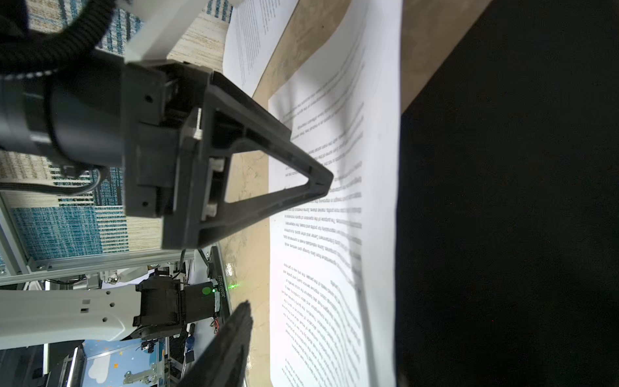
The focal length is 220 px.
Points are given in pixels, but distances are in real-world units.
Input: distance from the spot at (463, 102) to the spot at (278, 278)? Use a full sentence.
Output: The vector from the spot at (463, 102) to the spot at (278, 278) has a length of 21 cm.
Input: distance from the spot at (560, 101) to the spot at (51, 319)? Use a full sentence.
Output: The vector from the spot at (560, 101) to the spot at (51, 319) has a length of 48 cm.
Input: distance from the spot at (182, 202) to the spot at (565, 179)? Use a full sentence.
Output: The vector from the spot at (182, 202) to the spot at (565, 179) has a length of 14 cm.
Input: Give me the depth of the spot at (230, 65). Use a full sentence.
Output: From where the picture was taken, the spot at (230, 65) is about 41 cm away.
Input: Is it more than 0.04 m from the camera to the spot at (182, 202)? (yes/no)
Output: Yes
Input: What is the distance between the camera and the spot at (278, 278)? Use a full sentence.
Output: The depth of the spot at (278, 278) is 24 cm.
